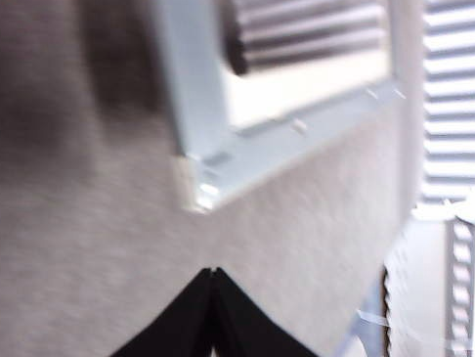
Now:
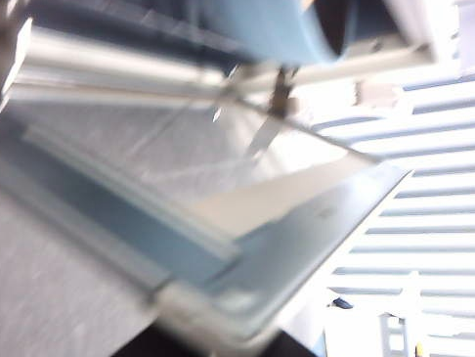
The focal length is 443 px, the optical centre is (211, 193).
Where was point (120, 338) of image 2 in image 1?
[279, 144]
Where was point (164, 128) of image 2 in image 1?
out of view
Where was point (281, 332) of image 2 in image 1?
on the gripper
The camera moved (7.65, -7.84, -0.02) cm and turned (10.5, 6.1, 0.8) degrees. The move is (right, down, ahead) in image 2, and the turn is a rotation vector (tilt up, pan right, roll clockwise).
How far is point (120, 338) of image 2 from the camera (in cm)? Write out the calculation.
Same point in image 1: (279, 144)
Lens distortion: small
Corrected for the turn = (279, 144) rotated by (-10.5, -6.1, -0.8) degrees = (231, 225)
Parallax in y = 225 - 338 = -113 px
Pixels from centre = 225 - 193 = 32 px
Depth = (focal length * move down - pixels from centre * move ahead) / parallax = (443 * (-7.84) - 32 * (-0.02)) / (-113) = (-3473.12 - (-0.64)) / (-113) = -3472.48 / (-113) = 30.7 cm
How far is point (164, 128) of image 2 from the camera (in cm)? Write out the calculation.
Same point in image 1: out of view, so can't triangulate
Depth ~ 36.2 cm
